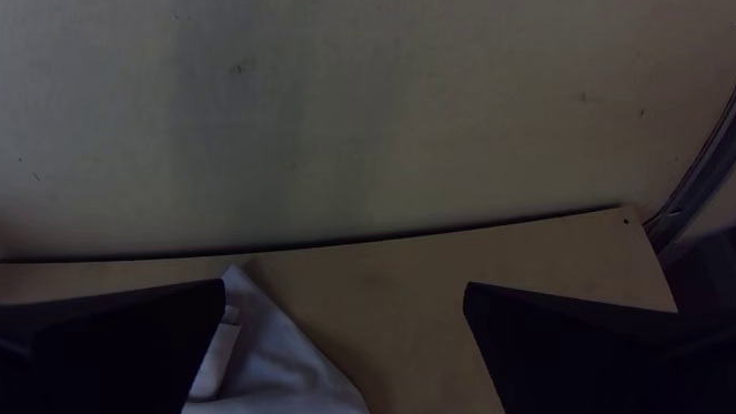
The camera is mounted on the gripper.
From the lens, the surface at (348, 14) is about 20.3 cm away.
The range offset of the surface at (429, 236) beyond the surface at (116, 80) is 14.6 cm.
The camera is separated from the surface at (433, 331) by 30.3 cm.
